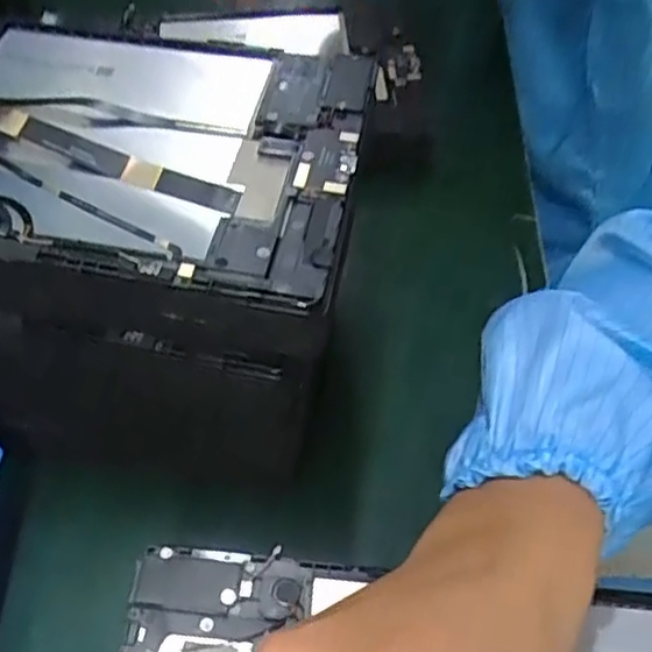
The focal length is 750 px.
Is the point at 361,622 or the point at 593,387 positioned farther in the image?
the point at 593,387

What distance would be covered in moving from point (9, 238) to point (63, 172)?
1.53 inches

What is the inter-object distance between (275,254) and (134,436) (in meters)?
0.10

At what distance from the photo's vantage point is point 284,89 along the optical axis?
0.33 m

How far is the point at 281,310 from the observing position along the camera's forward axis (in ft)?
0.85

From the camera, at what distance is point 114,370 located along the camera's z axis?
0.944ft

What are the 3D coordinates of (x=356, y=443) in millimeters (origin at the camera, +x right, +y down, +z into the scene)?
(15, 60, 377)

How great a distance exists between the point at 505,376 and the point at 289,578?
110 mm

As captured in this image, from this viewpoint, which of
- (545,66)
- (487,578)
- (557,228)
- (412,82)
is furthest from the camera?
(557,228)

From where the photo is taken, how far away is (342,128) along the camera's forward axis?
1.030ft

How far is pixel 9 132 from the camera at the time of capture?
301 mm

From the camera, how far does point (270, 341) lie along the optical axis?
0.893ft

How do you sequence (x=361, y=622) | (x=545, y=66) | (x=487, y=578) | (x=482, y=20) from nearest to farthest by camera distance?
(x=361, y=622) → (x=487, y=578) → (x=482, y=20) → (x=545, y=66)

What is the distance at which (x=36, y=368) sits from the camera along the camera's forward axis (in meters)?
0.29

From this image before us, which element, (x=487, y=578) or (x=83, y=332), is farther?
(x=83, y=332)

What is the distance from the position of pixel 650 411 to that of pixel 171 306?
166 mm

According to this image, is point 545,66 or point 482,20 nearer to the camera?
point 482,20

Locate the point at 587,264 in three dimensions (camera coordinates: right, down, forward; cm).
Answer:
(12.2, -2.7, 37.0)

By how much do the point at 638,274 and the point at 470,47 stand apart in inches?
13.23

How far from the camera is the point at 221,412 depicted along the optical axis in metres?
0.30

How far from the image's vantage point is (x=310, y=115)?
32.1cm

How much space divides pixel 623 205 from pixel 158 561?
66.9 cm

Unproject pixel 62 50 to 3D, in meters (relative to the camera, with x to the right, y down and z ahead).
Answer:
(-0.120, -0.123, 0.349)
